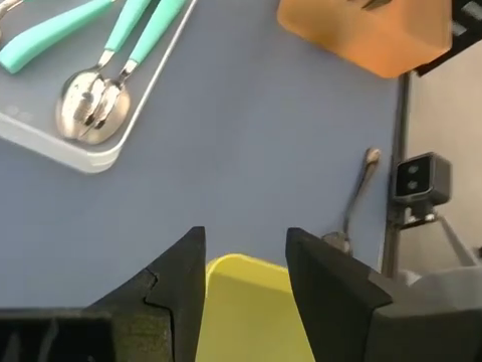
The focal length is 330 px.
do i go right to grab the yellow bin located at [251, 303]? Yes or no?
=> Yes
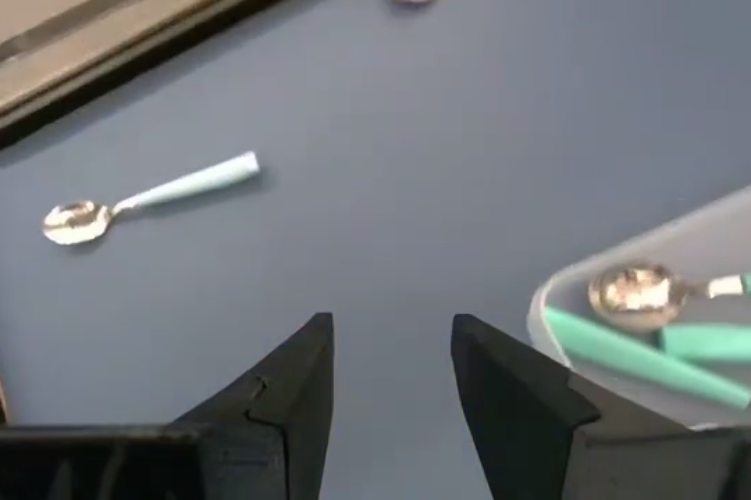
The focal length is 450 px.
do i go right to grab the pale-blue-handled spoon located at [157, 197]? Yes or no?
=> No
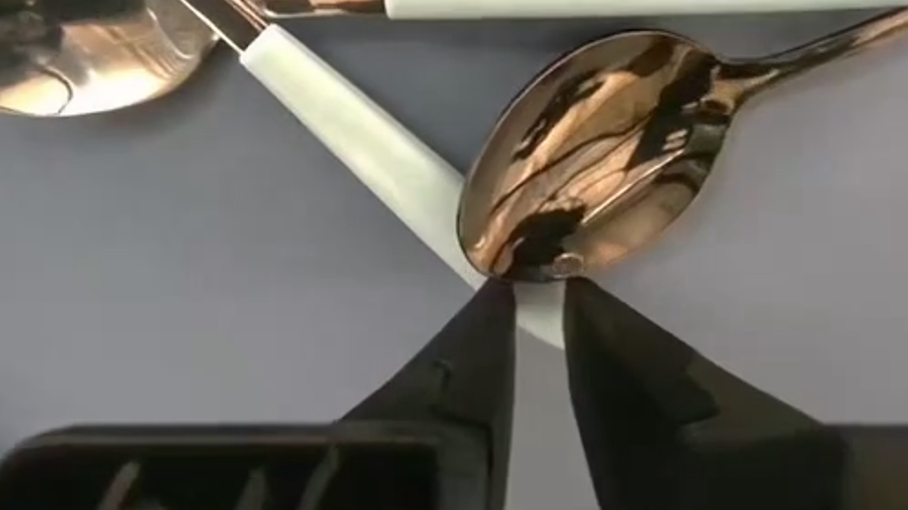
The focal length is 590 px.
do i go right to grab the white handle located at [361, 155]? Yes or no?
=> No
